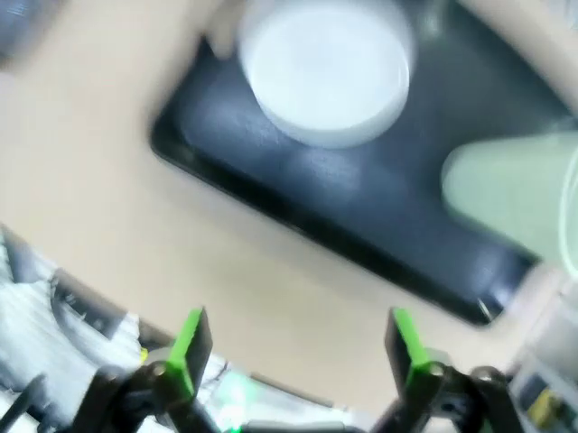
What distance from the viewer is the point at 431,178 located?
10.88 inches

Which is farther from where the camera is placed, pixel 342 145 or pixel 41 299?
pixel 41 299

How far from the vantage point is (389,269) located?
27.9 cm

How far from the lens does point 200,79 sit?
250 mm

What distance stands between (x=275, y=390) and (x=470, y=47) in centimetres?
54.2

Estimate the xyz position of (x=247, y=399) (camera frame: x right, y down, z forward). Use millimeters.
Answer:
(-76, 288, 484)

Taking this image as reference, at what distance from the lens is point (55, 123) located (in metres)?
0.252

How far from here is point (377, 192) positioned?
0.910 feet

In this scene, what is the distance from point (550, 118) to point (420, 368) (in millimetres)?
343

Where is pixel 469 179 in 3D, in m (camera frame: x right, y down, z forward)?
(0.132, -0.034, 0.220)

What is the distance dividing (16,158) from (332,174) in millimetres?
331

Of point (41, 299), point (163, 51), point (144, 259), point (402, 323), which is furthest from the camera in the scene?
point (41, 299)

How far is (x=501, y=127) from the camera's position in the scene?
26.9 cm

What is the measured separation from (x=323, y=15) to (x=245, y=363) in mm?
324

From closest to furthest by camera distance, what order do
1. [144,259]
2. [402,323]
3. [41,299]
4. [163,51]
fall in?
[402,323] < [163,51] < [144,259] < [41,299]

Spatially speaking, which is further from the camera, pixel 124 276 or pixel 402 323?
pixel 124 276

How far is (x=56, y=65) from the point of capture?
24.0 cm

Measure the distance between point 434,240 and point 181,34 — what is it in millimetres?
299

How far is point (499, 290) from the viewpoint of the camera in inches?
12.03

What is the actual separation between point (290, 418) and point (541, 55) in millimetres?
608

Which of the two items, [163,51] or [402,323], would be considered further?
[163,51]

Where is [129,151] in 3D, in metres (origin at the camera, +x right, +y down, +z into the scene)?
(-0.147, -0.066, 0.264)

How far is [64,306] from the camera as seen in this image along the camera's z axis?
17.13 inches
